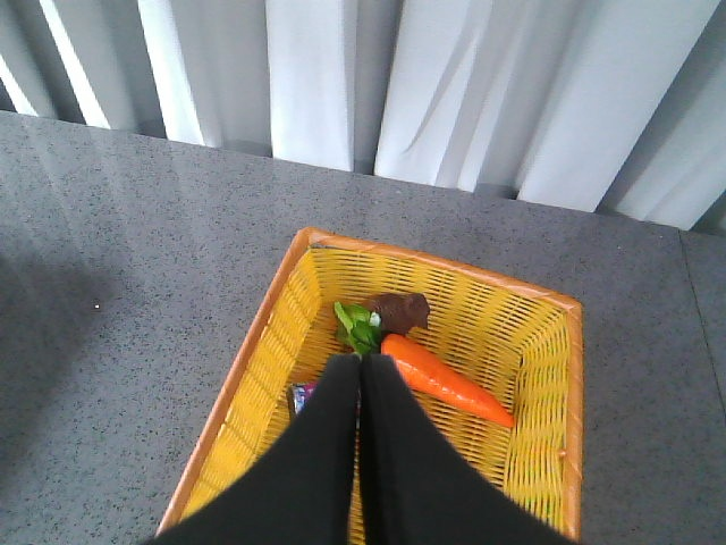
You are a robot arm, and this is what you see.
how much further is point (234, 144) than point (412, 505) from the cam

0.683 metres

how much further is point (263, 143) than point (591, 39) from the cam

0.217 metres

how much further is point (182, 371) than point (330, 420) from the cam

0.441 metres

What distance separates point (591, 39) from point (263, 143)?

0.404 metres

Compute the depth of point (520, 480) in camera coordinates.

0.473 metres

